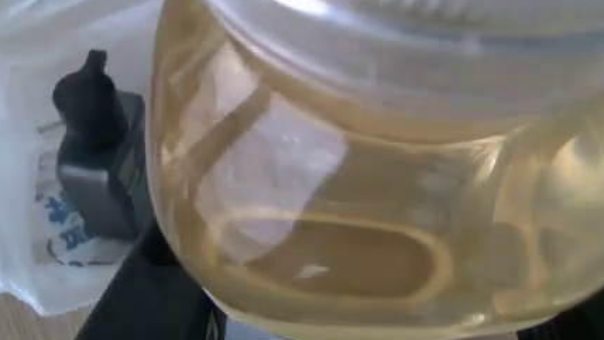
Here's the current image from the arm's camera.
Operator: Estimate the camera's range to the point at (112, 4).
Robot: Maybe 37.4 cm.
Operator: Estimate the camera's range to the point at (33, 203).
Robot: Maybe 30.7 cm.
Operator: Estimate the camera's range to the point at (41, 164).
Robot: Maybe 36.3 cm.
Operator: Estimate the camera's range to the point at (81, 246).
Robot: Maybe 34.2 cm.
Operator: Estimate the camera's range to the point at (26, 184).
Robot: Maybe 30.5 cm.
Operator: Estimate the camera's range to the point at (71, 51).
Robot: Maybe 38.0 cm.
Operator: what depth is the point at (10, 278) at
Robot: The point at (10, 278) sits about 26.1 cm away.
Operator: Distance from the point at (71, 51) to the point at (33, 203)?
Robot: About 14.2 cm apart.
